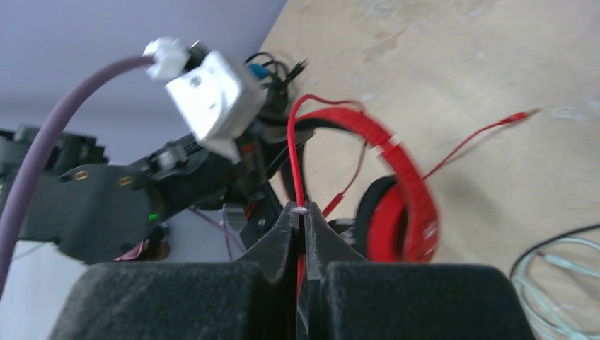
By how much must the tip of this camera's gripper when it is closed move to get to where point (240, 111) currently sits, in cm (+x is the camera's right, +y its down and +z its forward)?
(-4.0, -5.5, 4.4)

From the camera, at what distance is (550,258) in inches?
11.58

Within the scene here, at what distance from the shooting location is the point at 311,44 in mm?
576

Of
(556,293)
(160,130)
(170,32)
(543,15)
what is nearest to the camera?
(556,293)

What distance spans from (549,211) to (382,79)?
271mm

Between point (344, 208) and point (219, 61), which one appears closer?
point (219, 61)

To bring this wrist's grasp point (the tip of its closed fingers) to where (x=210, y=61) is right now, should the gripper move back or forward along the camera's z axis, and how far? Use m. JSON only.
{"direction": "forward", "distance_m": 0.035}

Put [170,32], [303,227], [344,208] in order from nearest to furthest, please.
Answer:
1. [303,227]
2. [344,208]
3. [170,32]

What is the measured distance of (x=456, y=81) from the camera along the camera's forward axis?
15.19 inches

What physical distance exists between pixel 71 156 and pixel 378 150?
236 mm

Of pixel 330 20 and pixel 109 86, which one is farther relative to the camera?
pixel 109 86

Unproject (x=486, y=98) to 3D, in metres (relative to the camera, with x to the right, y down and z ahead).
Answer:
(0.213, -0.091, 0.360)

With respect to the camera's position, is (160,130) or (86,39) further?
(160,130)

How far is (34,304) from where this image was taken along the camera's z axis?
2065mm

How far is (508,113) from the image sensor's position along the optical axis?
1.124 feet

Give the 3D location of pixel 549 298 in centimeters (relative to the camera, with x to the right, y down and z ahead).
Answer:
(24.1, 12.2, 30.0)

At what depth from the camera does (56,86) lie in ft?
1.976

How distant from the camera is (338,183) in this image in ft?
1.634

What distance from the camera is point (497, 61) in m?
0.356

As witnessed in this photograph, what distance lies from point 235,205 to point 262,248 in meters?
0.600

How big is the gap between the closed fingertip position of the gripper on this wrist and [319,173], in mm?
380

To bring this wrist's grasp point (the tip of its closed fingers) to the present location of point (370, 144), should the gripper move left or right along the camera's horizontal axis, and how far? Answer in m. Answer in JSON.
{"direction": "right", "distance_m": 0.056}

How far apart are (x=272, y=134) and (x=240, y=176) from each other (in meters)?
0.048

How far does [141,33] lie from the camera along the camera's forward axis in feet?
1.992

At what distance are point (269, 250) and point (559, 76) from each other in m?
0.377

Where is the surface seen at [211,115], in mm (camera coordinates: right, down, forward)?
(-57, -36, 185)

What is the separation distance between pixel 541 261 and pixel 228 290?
377 millimetres
